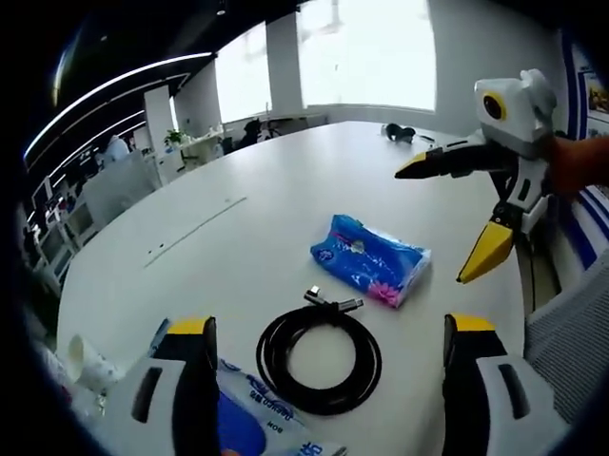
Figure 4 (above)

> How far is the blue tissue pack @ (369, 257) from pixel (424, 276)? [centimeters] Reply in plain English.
The distance separating the blue tissue pack @ (369, 257) and pixel (424, 276) is roughly 7.7 centimetres.
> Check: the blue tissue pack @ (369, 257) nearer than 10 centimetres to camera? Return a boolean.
false
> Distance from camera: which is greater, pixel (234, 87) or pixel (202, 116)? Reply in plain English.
Of pixel (234, 87) and pixel (202, 116), the camera is farther from pixel (202, 116).
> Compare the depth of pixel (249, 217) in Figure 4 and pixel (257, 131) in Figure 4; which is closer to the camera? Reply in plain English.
For pixel (249, 217) in Figure 4 versus pixel (257, 131) in Figure 4, closer to the camera is pixel (249, 217) in Figure 4.
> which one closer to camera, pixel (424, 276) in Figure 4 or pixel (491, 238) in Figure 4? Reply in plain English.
Of pixel (424, 276) in Figure 4 and pixel (491, 238) in Figure 4, the one in front from the camera's view is pixel (491, 238) in Figure 4.
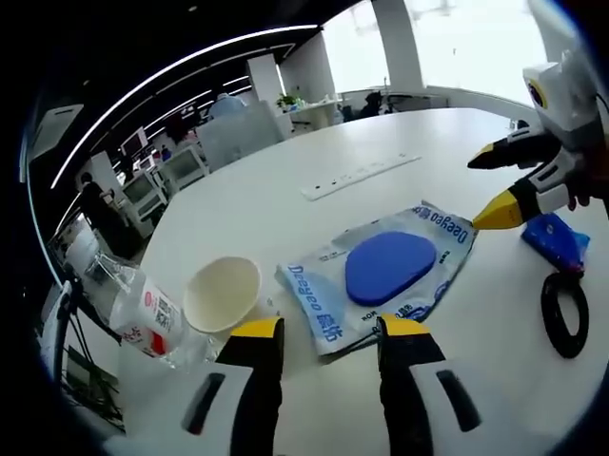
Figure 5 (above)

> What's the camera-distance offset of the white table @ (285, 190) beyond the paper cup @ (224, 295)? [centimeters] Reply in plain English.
The camera's distance to the white table @ (285, 190) is greater than its distance to the paper cup @ (224, 295) by 27.2 centimetres.
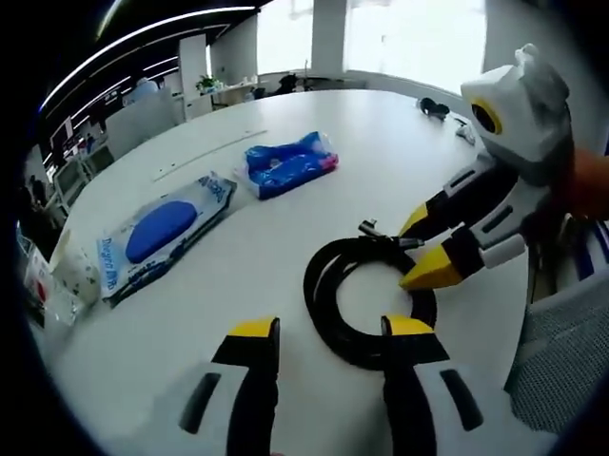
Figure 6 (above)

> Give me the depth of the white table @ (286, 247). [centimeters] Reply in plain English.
The white table @ (286, 247) appears at a camera distance of 18.6 centimetres.
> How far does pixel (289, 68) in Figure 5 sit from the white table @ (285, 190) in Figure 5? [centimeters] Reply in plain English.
The distance separating the white table @ (285, 190) in Figure 5 and pixel (289, 68) in Figure 5 is roughly 655.8 centimetres.
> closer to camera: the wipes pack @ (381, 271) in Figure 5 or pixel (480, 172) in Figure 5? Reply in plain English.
The wipes pack @ (381, 271) in Figure 5 and pixel (480, 172) in Figure 5 differ in depth, and the closer of them is the wipes pack @ (381, 271) in Figure 5.
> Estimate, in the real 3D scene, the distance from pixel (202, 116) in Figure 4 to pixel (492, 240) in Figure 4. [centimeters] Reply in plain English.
Pixel (202, 116) in Figure 4 and pixel (492, 240) in Figure 4 are 556.4 centimetres apart.
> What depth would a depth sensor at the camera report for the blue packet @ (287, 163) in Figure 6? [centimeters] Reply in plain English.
Seen from the camera, the blue packet @ (287, 163) in Figure 6 lies at a depth of 27.0 centimetres.
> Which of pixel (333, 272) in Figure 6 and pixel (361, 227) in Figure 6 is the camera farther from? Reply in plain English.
Checking pixel (333, 272) in Figure 6 against pixel (361, 227) in Figure 6, the farther from the camera turns out to be pixel (361, 227) in Figure 6.
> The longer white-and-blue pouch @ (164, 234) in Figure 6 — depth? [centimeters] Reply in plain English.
The distance between the camera and the longer white-and-blue pouch @ (164, 234) in Figure 6 comes out to 17.5 centimetres.
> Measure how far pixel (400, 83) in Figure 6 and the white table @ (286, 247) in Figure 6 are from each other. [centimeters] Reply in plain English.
As the crow flies, pixel (400, 83) in Figure 6 to the white table @ (286, 247) in Figure 6 is 247.4 centimetres.
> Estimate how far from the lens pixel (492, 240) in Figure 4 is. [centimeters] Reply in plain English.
Seen from the camera, pixel (492, 240) in Figure 4 lies at a depth of 9.6 centimetres.
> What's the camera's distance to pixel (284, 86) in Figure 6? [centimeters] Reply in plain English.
Looking through the camera, pixel (284, 86) in Figure 6 is about 197.9 centimetres away.
